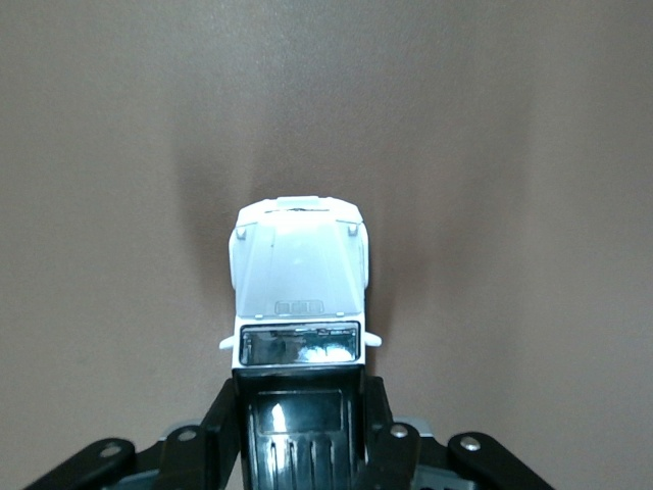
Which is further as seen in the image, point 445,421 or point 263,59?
point 445,421

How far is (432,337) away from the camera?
0.588 ft

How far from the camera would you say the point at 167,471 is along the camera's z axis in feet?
0.304

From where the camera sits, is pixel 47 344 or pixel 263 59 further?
pixel 47 344

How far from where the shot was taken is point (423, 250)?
0.171 meters

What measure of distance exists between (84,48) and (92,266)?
0.087m

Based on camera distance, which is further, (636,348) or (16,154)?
(636,348)

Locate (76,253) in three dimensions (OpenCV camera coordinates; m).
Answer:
(-0.109, 0.002, 0.168)

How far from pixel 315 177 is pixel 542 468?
181 mm

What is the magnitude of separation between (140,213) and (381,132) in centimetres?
10.5

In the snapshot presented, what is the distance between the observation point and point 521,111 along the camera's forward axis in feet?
0.522

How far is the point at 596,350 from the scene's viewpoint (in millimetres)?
182

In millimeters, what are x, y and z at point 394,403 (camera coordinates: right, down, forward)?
(31, 73, 186)

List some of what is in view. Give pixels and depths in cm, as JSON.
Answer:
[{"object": "jeep", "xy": [299, 276], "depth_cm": 13.7}]

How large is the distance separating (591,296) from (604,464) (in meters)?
0.090

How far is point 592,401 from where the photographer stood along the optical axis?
188 millimetres

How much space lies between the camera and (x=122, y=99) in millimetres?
155

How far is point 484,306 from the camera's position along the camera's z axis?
0.579 ft
